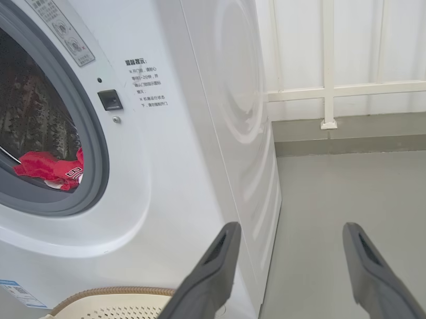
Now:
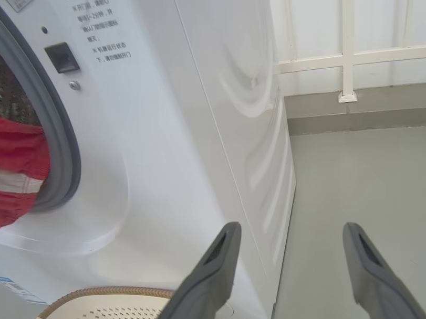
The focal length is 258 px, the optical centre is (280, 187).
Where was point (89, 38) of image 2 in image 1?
[138, 91]
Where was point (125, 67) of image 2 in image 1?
[161, 111]
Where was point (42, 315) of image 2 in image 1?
[52, 312]
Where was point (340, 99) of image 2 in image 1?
[322, 126]
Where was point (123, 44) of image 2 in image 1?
[162, 97]
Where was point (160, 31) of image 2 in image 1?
[188, 88]
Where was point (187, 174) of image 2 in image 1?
[198, 187]
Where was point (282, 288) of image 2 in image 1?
[268, 292]
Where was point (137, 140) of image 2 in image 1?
[162, 161]
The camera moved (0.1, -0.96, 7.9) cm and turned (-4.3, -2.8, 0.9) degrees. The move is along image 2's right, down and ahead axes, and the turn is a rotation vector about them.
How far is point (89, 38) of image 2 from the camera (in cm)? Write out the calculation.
In image 1: (138, 91)
Lens distortion: too large to triangulate
Depth by eye: about 16.9 cm
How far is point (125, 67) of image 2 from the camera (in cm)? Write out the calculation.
In image 1: (161, 111)
Lens distortion: small
With the camera's turn undone = (161, 111) rotated by (4.3, 2.8, -0.9) degrees = (172, 93)
Shift in x = 172 - 125 = 47 px
Pixels from centre = 172 - 280 = -108 px
Depth = (focal length * move right - pixels from centre * move ahead) / shift = (258 * 0.1 - (-108) * 7.9) / 47 = (25.8 - (-853.2)) / 47 = 879 / 47 = 18.7 cm
